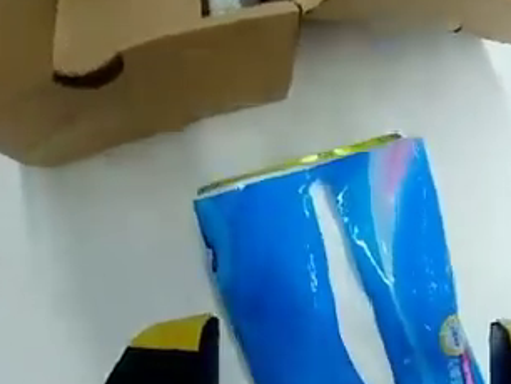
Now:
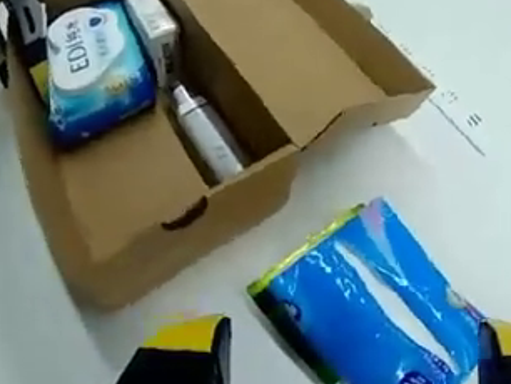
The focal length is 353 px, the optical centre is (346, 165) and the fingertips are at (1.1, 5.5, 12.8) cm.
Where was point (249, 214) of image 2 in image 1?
[223, 92]
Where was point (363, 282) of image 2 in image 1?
[326, 262]
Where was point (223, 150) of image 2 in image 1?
out of view
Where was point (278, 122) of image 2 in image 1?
out of view
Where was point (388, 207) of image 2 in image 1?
[423, 158]
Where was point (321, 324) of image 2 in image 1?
[244, 296]
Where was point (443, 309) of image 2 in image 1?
[427, 349]
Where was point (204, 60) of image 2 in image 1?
out of view
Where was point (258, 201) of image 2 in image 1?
[234, 74]
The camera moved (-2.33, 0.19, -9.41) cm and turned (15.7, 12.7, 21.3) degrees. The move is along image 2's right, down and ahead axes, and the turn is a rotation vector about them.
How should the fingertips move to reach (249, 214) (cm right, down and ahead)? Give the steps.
Match in image 1: (223, 92)
Lens distortion: small
With the camera's turn undone = (223, 92) rotated by (-15.7, -12.7, -21.3) degrees = (125, 256)
Shift in x = 125 - 249 = -124 px
Pixels from centre = 125 - 346 = -221 px
Depth = (focal length × move right - pixels from centre × move ahead) / shift = (353 × (-2.33) - (-221) × (-9.41)) / (-124) = (-822.49 - 2079.61) / (-124) = -2902.1 / (-124) = 23.4 cm
Right of the camera ≈ -6.6 cm
Down from the camera ≈ 3.3 cm
Offset = (right, down, depth) - fingertips = (-6.6, 3.3, 23.4) - (1.1, 5.5, 12.8) = (-7.7, -2.2, 10.6) cm
Between the fingers? no
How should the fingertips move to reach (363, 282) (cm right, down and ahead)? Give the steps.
Match in image 1: (326, 262)
Lens distortion: small
With the camera's turn undone = (326, 262) rotated by (-15.7, -12.7, -21.3) degrees = (302, 397)
Shift in y = 397 - 282 = 115 px
Pixels from centre = 397 - 165 = 232 px
Depth = (focal length × move down - pixels from centre × move ahead) / shift = (353 × 0.19 - 232 × (-9.41)) / 115 = (67.07 - (-2183.12)) / 115 = 2250.19 / 115 = 19.6 cm
Right of the camera ≈ 1.0 cm
Down from the camera ≈ 6.8 cm
Offset = (right, down, depth) - fingertips = (1.0, 6.8, 19.6) - (1.1, 5.5, 12.8) = (-0.1, 1.3, 6.8) cm
Between the fingers? no
